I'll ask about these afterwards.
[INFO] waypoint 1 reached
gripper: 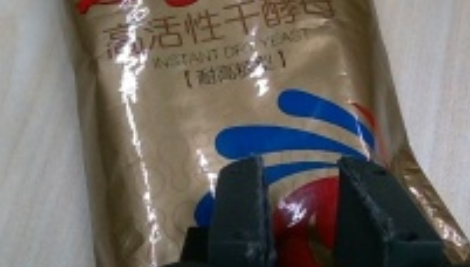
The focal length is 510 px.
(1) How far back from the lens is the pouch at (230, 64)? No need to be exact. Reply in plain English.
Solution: Seen from the camera, the pouch at (230, 64) lies at a depth of 5 inches.
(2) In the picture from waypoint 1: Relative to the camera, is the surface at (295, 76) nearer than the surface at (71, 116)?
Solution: yes
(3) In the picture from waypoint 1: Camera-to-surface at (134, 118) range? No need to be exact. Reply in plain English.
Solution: The surface at (134, 118) is at a depth of 5 inches.
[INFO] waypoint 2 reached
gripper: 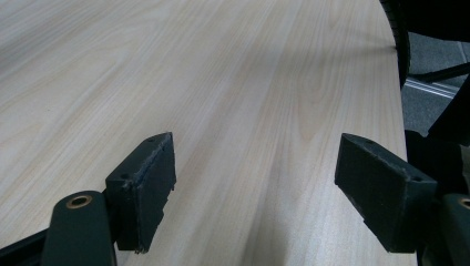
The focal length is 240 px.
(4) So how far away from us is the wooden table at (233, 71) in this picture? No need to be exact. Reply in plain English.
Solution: Along the camera's viewing axis, the wooden table at (233, 71) is 8 inches out.
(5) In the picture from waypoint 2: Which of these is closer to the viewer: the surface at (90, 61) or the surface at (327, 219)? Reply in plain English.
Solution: Of the surface at (90, 61) and the surface at (327, 219), the lower depth value goes to the surface at (327, 219).
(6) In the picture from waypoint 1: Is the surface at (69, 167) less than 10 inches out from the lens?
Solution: yes
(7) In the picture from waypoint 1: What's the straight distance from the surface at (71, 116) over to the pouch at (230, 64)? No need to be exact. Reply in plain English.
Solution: In the real scene, the surface at (71, 116) and the pouch at (230, 64) are separated by 2 inches, point to point.
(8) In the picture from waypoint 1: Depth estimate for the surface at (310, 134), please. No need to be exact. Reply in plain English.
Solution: The distance from the camera to the surface at (310, 134) is 4 inches.
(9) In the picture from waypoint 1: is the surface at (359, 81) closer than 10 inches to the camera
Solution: yes
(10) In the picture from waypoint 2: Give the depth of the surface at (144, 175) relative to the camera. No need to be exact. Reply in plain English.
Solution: The surface at (144, 175) has a depth from the camera of 3 inches.
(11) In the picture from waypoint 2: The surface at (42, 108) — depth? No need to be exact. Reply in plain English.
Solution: Relative to the camera, the surface at (42, 108) sits at a depth of 6 inches.
